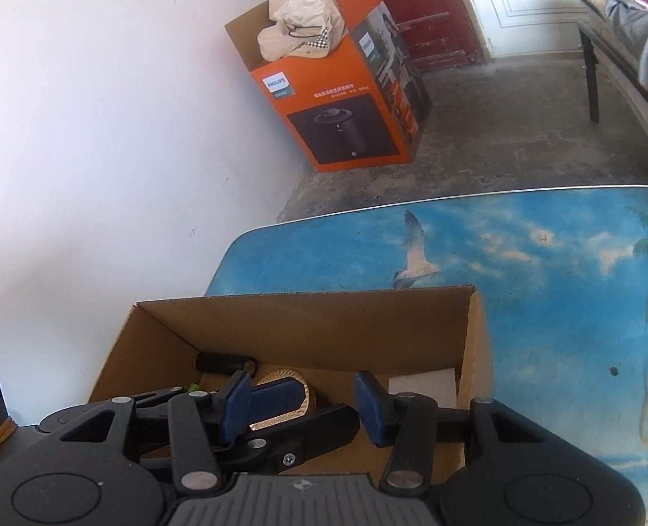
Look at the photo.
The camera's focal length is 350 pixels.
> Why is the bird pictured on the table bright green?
The bird on the table isn't bright green; it's whitish and grey.
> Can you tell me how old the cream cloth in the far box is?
I can't tell its age from the photo.
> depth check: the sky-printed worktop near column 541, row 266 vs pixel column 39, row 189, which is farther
pixel column 39, row 189
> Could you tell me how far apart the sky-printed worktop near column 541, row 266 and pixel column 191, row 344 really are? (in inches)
13.7
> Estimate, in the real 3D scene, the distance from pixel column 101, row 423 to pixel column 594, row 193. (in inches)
15.5
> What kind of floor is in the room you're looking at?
The floor is bare and grey, and it looks like concrete.
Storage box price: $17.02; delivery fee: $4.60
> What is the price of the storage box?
It's $17.02.
